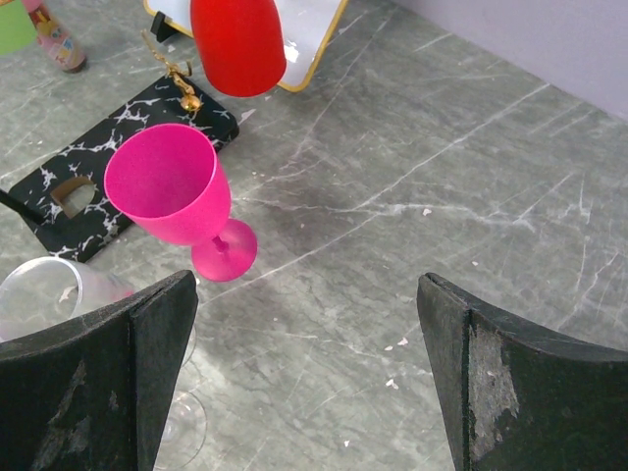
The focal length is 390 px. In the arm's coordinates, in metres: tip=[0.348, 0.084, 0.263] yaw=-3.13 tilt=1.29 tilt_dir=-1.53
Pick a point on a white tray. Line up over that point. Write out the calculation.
White tray: pixel (308, 20)
Going straight down, the gripper lands at: (334, 351)
Offset right in the picture ~ -0.028 m
Offset up in the picture ~ 0.379 m
Picture right, in the arm's axes = (cos(yaw), sin(yaw)) = (cos(-3.13), sin(-3.13)) = (-1.000, -0.012)
Picture up, in the arm's axes = (-sin(yaw), cos(yaw)) = (0.012, -1.000)
Move = offset right * picture right + offset up * picture up = -0.028 * (-1.000, -0.012) + 0.379 * (0.012, -1.000) = (0.033, -0.379) m
Goal = tip + move = (0.348, 0.084) + (0.033, -0.379) = (0.381, -0.295) m
Distance to move = sqrt(0.033**2 + (-0.379)**2) = 0.380 m
Lined up already (within 0.02 m)? 0.380 >= 0.02, so no
